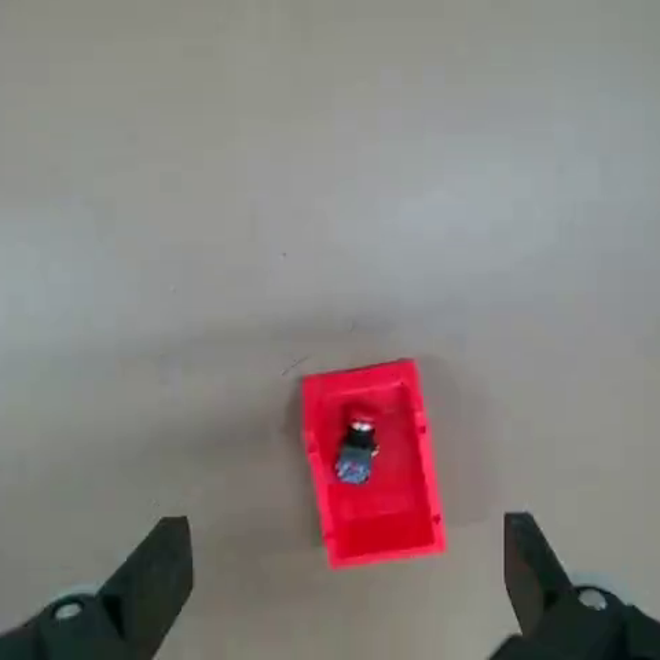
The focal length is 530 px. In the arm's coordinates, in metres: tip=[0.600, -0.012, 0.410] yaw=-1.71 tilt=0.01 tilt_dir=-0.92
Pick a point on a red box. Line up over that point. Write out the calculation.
Red box: pixel (399, 514)
Where the gripper would land: (373, 341)
Offset right in the picture ≈ 0.027 m
Offset up in the picture ≈ -0.183 m
Picture right, in the arm's axes = (cos(yaw), sin(yaw)) = (cos(-1.71), sin(-1.71)) = (-0.139, -0.990)
Picture up, in the arm's axes = (-sin(yaw), cos(yaw)) = (0.990, -0.139)
Move = offset right × picture right + offset up × picture up = 0.027 × (-0.139, -0.990) + (-0.183) × (0.990, -0.139) = (-0.185, -0.001) m
Target = tip + move = (0.600, -0.012) + (-0.185, -0.001) = (0.415, -0.013) m
Length of the move = √((-0.185)² + (-0.001)²) = 0.185 m
Lined up to begin with (within 0.02 m)? 0.185 ≥ 0.02, so no
